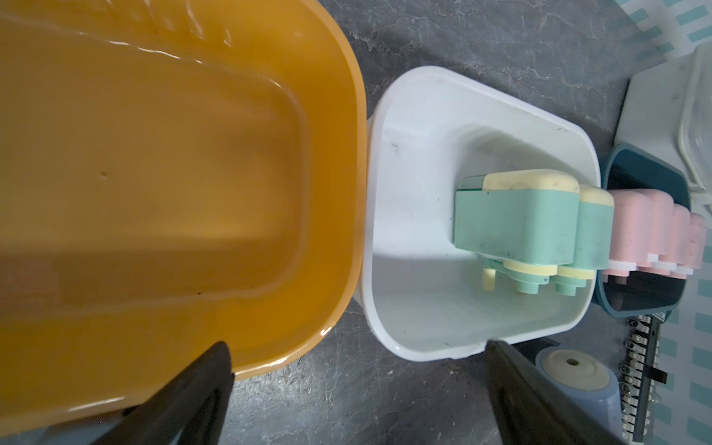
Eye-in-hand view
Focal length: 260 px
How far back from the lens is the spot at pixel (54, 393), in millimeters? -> 89 millimeters or so.
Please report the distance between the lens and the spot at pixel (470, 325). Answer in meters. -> Roughly 0.196 meters.
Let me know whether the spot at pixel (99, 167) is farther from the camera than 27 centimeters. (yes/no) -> no
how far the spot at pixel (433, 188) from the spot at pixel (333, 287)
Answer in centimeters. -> 14.0 centimeters
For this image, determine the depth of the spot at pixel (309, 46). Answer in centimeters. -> The depth is 13.2 centimeters.
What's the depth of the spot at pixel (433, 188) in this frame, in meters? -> About 0.231 meters from the camera.
